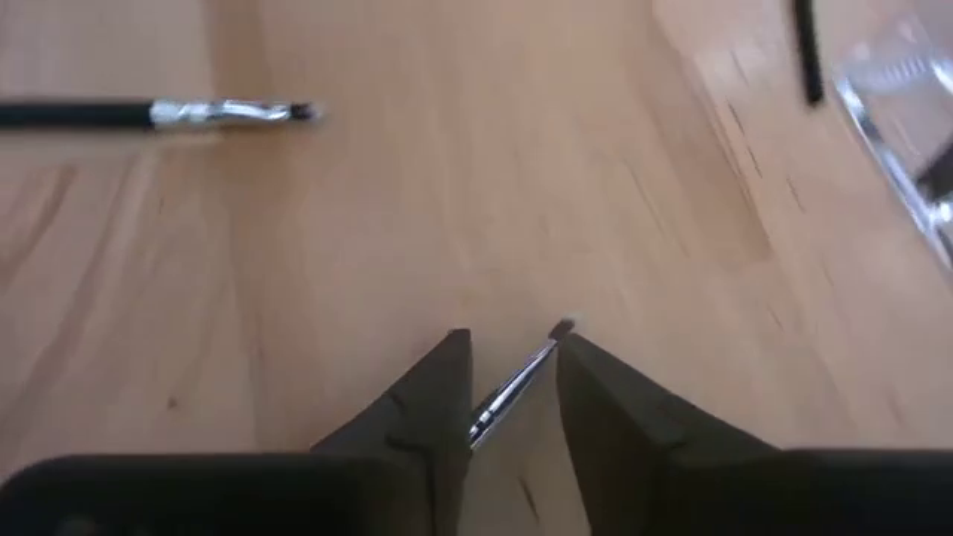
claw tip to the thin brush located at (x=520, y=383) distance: 1.0 cm
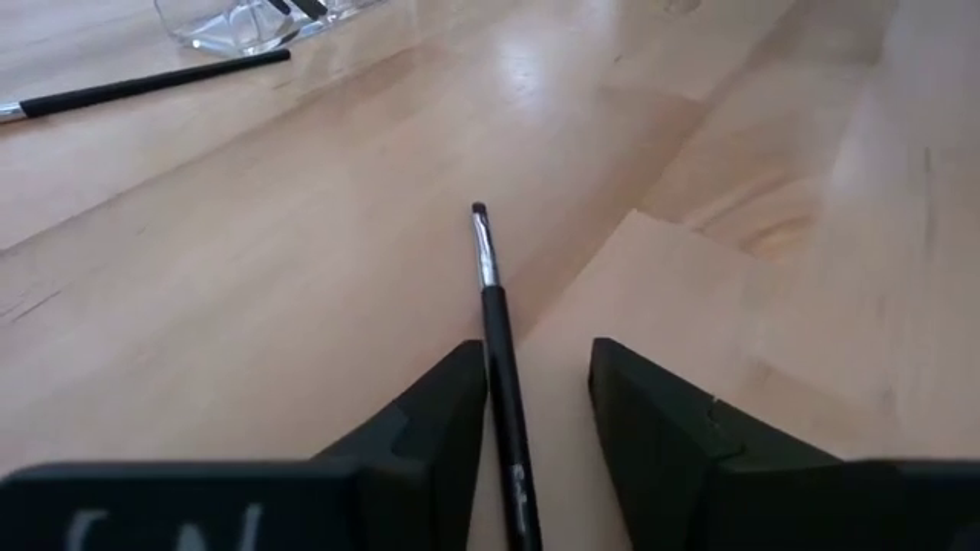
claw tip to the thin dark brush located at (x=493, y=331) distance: 1.3 cm
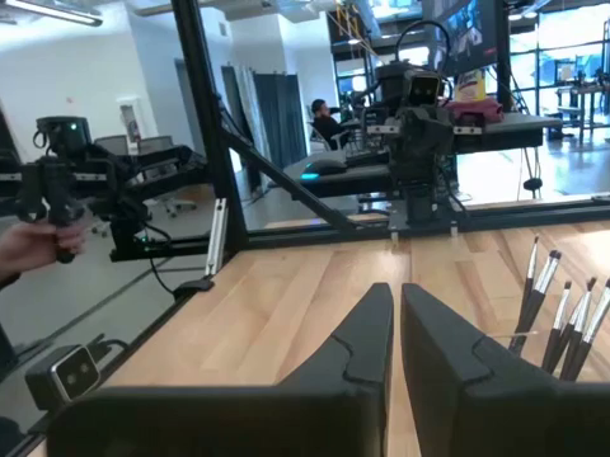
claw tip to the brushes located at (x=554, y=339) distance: 22.5 cm
